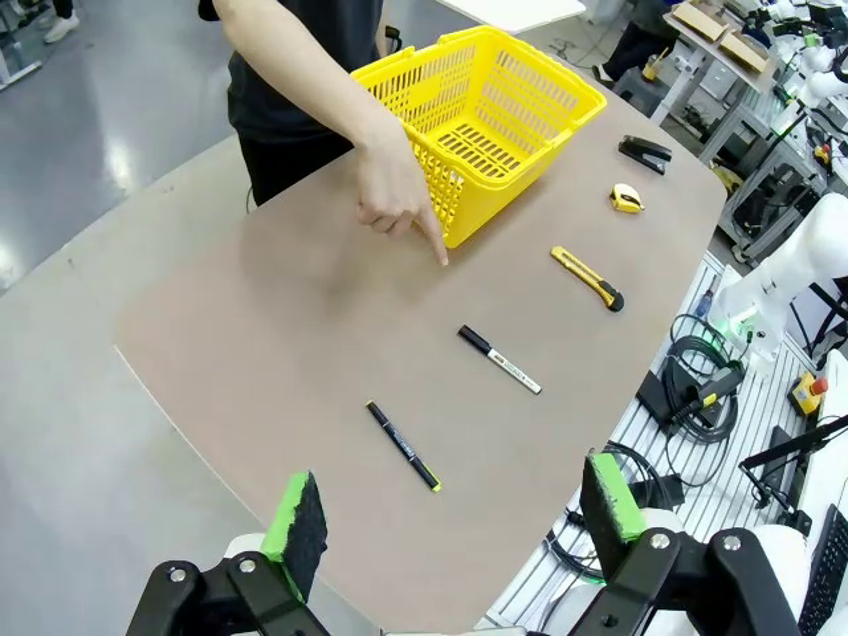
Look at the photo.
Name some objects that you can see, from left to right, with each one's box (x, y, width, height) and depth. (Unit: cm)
- yellow plastic basket: [354, 26, 253, 222]; 82.2 cm
- black highlighter pen: [366, 401, 75, 91]; 53.8 cm
- black highlighter pen: [458, 325, 84, 70]; 63.6 cm
- yellow utility knife: [551, 246, 73, 67]; 71.5 cm
- black stapler: [619, 135, 53, 40]; 92.7 cm
- cardboard box: [719, 32, 48, 41]; 167.0 cm

